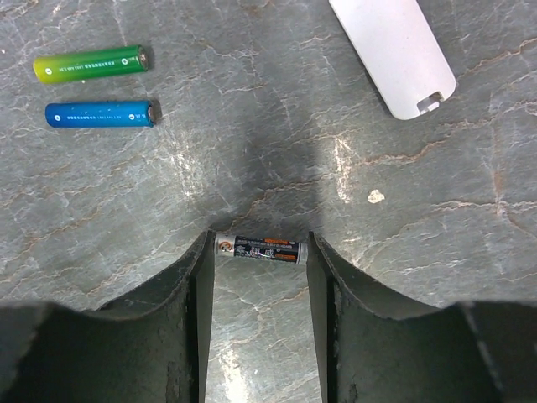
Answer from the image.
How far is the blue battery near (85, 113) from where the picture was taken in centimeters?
Around 13.1 cm
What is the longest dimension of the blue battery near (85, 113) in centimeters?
Around 4.4 cm
